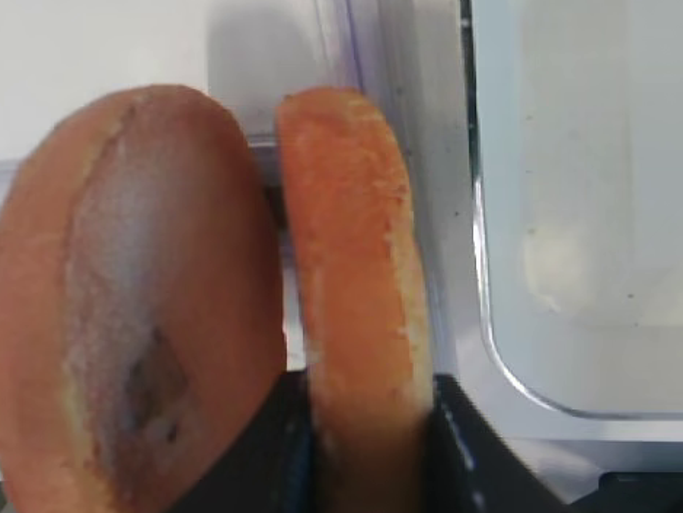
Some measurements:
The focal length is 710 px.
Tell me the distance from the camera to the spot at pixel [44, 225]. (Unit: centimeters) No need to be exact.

10 centimeters.

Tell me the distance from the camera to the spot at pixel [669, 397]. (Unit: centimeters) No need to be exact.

18 centimeters.

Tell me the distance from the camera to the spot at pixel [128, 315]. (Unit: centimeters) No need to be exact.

11 centimeters.

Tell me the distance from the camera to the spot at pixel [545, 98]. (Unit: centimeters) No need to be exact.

16 centimeters.

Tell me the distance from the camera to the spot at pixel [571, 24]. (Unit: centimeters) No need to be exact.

15 centimeters.

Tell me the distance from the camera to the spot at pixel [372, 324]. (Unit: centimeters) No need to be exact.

9 centimeters.

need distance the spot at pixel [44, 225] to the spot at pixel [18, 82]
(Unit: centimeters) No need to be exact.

10 centimeters.

